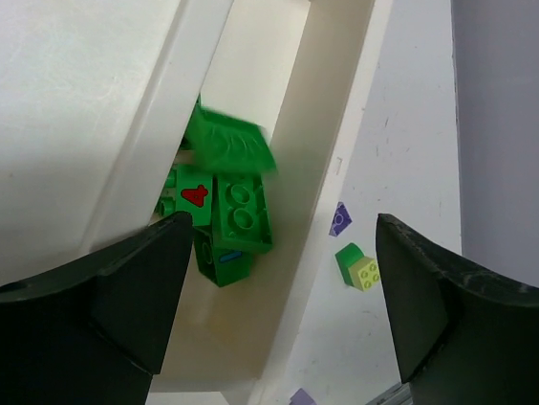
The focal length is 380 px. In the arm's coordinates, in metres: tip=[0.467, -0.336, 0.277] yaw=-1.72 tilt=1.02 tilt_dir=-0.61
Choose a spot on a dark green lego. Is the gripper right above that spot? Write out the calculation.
Dark green lego: pixel (240, 215)
Going straight down, the gripper lands at: (219, 208)
Offset right in the picture ≈ 0.012 m
Offset up in the picture ≈ -0.004 m
Picture right, in the arm's axes = (cos(yaw), sin(yaw)) = (cos(-1.72), sin(-1.72)) = (-0.149, -0.989)
Picture up, in the arm's axes = (-sin(yaw), cos(yaw)) = (0.989, -0.149)
Move = offset right × picture right + offset up × picture up = 0.012 × (-0.149, -0.989) + (-0.004) × (0.989, -0.149) = (-0.006, -0.011) m
Target = tip + move = (0.467, -0.336) + (-0.006, -0.011) = (0.461, -0.347) m
Length of the move = √((-0.006)² + (-0.011)²) = 0.013 m
Lined up (within 0.02 m)? 0.013 < 0.02, so yes
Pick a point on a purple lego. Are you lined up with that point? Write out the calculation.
Purple lego: pixel (342, 218)
Going straight down, the gripper lands at: (219, 208)
Offset right in the picture ≈ 0.239 m
Offset up in the picture ≈ -0.039 m
Picture right, in the arm's axes = (cos(yaw), sin(yaw)) = (cos(-1.72), sin(-1.72)) = (-0.149, -0.989)
Picture up, in the arm's axes = (-sin(yaw), cos(yaw)) = (0.989, -0.149)
Move = offset right × picture right + offset up × picture up = 0.239 × (-0.149, -0.989) + (-0.039) × (0.989, -0.149) = (-0.074, -0.231) m
Target = tip + move = (0.467, -0.336) + (-0.074, -0.231) = (0.393, -0.567) m
Length of the move = √((-0.074)² + (-0.231)²) = 0.243 m
Lined up (within 0.02 m)? 0.243 ≥ 0.02, so no
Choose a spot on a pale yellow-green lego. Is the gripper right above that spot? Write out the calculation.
Pale yellow-green lego: pixel (363, 271)
Going straight down, the gripper lands at: (219, 208)
Offset right in the picture ≈ 0.266 m
Offset up in the picture ≈ -0.108 m
Picture right, in the arm's axes = (cos(yaw), sin(yaw)) = (cos(-1.72), sin(-1.72)) = (-0.149, -0.989)
Picture up, in the arm's axes = (-sin(yaw), cos(yaw)) = (0.989, -0.149)
Move = offset right × picture right + offset up × picture up = 0.266 × (-0.149, -0.989) + (-0.108) × (0.989, -0.149) = (-0.146, -0.247) m
Target = tip + move = (0.467, -0.336) + (-0.146, -0.247) = (0.321, -0.583) m
Length of the move = √((-0.146)² + (-0.247)²) = 0.287 m
Lined up (within 0.02 m)? 0.287 ≥ 0.02, so no
